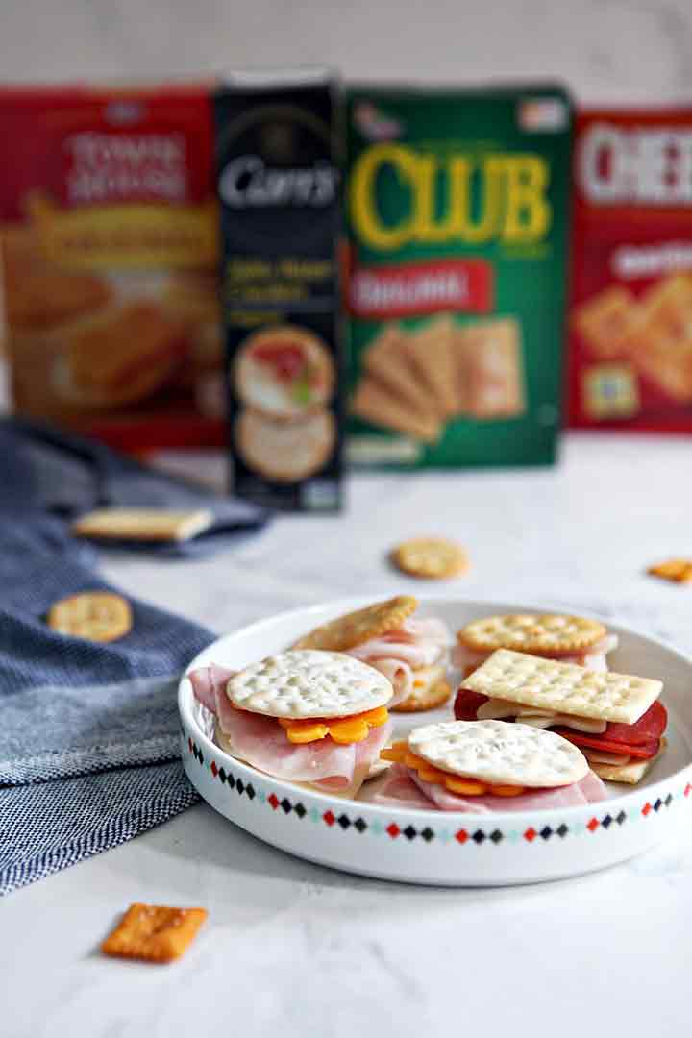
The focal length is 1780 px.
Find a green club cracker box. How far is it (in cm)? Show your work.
Pixel: (457, 275)
Endpoints: (451, 465), (459, 91)
Size in the image = sqrt((459 - 451)^2 + (465 - 91)^2) = 374 px
True size ≈ 20.6 cm
Depth = focal length * true size / size in the image = 1780 * 20.6 / 374 = 98.0 cm
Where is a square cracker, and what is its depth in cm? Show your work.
Pixel: (563, 686)
Endpoints: (466, 678), (653, 701)
Size in the image = sqrt((653 - 466)^2 + (701 - 678)^2) = 188 px
True size ≈ 6.2 cm
Depth = focal length * true size / size in the image = 1780 * 6.2 / 188 = 58.7 cm
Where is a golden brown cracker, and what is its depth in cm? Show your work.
Pixel: (532, 633)
Endpoints: (457, 633), (605, 632)
Size in the image = sqrt((605 - 457)^2 + (633 - 632)^2) = 148 px
True size ≈ 5.5 cm
Depth = focal length * true size / size in the image = 1780 * 5.5 / 148 = 66.1 cm
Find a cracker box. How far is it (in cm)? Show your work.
Pixel: (283, 285)
Endpoints: (273, 77), (288, 509)
Size in the image = sqrt((288 - 273)^2 + (509 - 77)^2) = 432 px
True size ≈ 21.6 cm
Depth = focal length * true size / size in the image = 1780 * 21.6 / 432 = 89.0 cm
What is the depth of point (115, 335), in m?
1.01
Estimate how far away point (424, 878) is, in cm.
53.7
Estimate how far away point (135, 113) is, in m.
0.98
